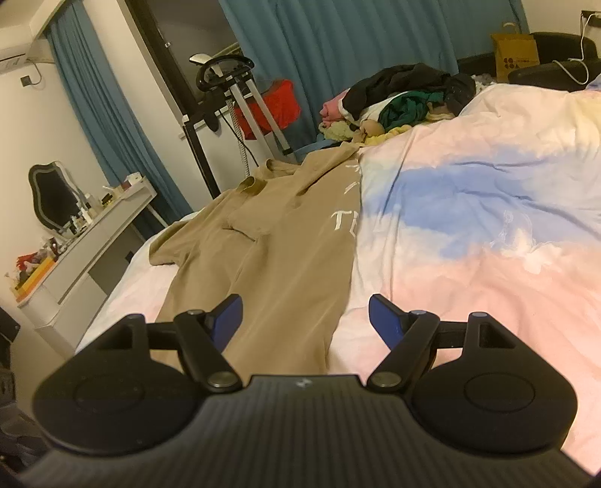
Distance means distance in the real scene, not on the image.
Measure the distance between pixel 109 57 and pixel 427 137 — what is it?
6.995 feet

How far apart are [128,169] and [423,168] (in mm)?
2006

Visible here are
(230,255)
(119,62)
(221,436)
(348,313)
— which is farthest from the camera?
(119,62)

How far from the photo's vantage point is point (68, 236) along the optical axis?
3.928ft

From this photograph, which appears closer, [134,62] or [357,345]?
[357,345]

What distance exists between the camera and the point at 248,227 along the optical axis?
47.7 cm

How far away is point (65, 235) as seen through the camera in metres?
1.193

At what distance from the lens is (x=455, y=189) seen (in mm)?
362

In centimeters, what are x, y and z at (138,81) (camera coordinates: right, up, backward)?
(-115.0, 106.2, -146.2)

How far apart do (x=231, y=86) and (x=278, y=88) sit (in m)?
0.234

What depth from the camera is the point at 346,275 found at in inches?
12.36

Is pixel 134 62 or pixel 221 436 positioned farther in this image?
pixel 134 62

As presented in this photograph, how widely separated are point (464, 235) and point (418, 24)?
1.498 meters

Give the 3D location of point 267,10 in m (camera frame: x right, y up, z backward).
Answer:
(-0.208, 1.235, -1.161)

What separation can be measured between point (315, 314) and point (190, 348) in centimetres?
21.8

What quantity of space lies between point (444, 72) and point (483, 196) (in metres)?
0.979

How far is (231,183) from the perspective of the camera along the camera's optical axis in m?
1.856

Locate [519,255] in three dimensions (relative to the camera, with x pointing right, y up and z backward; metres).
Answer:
(0.222, -0.022, -0.226)

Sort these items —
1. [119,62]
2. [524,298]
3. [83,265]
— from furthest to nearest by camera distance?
[119,62], [83,265], [524,298]

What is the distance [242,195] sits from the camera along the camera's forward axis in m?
0.609

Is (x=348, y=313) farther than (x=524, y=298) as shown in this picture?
Yes

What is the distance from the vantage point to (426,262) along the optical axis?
0.947 feet

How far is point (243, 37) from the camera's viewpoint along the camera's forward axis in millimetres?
1218
